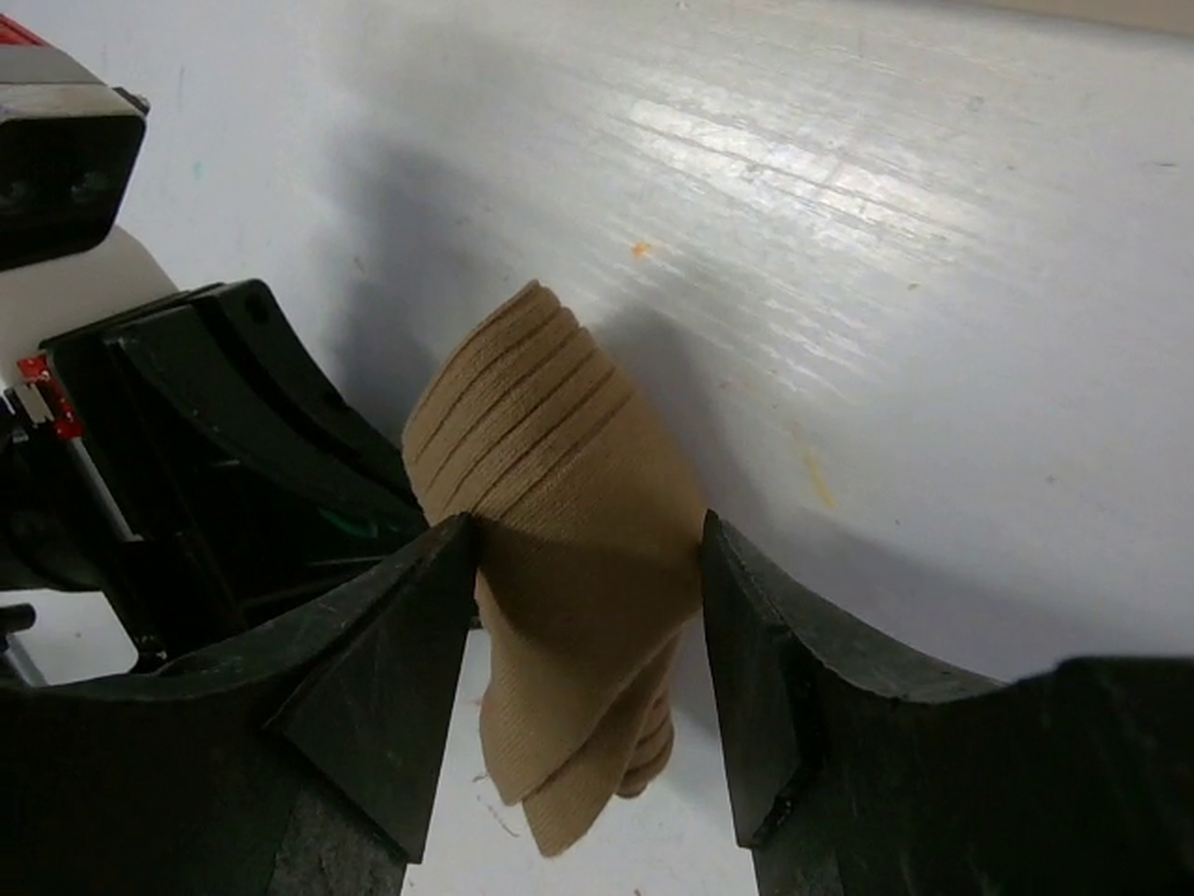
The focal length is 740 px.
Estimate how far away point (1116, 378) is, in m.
0.133
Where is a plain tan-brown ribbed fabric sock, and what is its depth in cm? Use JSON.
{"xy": [532, 434], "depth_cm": 14.8}
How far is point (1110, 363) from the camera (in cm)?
13.3
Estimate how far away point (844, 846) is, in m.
0.064
